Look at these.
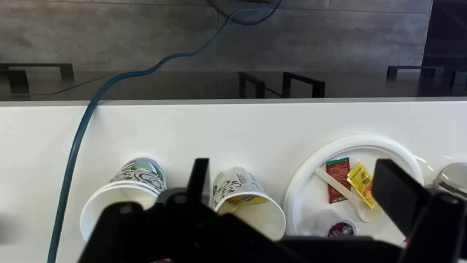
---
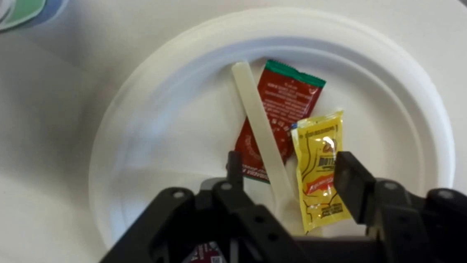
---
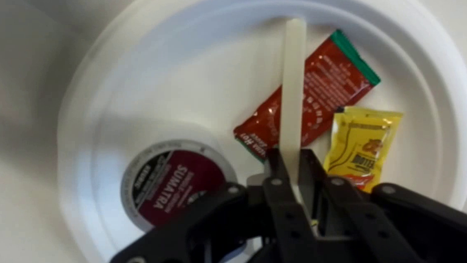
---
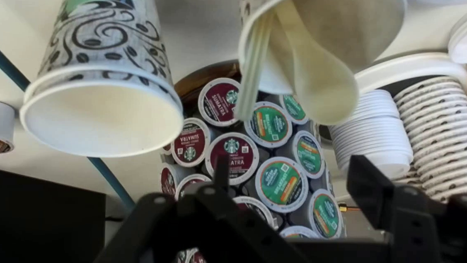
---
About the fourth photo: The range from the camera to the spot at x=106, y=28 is 165 mm.
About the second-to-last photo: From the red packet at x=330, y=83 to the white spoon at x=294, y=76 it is 21 mm.
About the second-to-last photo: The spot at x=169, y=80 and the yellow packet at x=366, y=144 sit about 108 mm from each other.
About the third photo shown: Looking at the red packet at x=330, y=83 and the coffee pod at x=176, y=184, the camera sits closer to the coffee pod.
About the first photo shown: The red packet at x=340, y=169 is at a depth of 458 mm.
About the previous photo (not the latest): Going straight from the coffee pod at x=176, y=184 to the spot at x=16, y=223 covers 123 mm.
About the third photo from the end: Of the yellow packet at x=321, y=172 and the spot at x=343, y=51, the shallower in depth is the spot at x=343, y=51.
